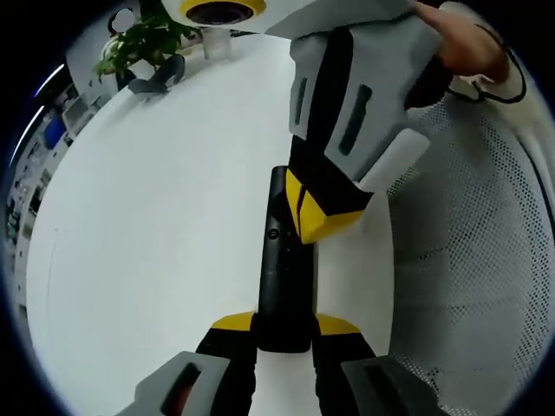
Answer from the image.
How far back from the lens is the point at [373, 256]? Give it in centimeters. roughly 14.4 cm
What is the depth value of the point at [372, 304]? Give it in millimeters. roughly 127 mm
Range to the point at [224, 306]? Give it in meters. roughly 0.126 m
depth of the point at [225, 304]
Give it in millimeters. roughly 127 mm
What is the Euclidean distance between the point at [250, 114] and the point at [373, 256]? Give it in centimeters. roughly 23.2 cm
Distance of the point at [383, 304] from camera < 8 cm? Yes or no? no
